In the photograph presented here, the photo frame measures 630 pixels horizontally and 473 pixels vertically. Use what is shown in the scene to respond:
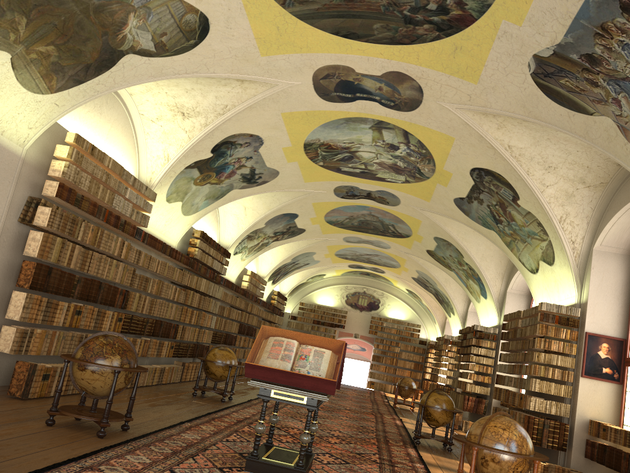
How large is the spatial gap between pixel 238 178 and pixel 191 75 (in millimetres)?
5947

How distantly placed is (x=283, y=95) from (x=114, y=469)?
8835mm

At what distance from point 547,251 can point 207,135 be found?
9033 millimetres

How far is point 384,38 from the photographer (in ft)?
32.7

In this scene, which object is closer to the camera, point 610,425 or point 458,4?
point 458,4

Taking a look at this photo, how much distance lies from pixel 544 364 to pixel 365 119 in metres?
7.86

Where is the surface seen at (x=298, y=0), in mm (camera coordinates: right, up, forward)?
(-286, 4164, 9225)

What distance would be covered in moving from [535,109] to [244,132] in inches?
280

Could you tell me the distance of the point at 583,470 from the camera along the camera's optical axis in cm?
1163

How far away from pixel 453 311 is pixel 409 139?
56.0 ft

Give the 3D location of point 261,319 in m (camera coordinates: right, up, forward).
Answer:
(-3.18, -4.24, 32.22)

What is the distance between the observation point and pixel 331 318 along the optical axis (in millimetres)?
37576

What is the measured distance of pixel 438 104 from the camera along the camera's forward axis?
459 inches

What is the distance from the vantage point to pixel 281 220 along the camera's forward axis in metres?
22.3

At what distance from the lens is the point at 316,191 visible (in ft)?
64.3

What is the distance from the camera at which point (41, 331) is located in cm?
1002

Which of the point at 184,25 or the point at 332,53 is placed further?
the point at 332,53

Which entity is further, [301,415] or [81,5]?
[301,415]

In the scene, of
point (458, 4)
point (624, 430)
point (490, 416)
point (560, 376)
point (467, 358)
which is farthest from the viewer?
point (467, 358)

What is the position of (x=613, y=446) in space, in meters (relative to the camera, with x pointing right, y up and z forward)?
(5.97, -3.99, 10.93)

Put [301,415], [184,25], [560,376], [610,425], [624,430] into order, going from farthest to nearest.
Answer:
[301,415] → [560,376] → [610,425] → [624,430] → [184,25]

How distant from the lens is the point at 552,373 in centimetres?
1209

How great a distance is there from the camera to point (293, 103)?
12904mm
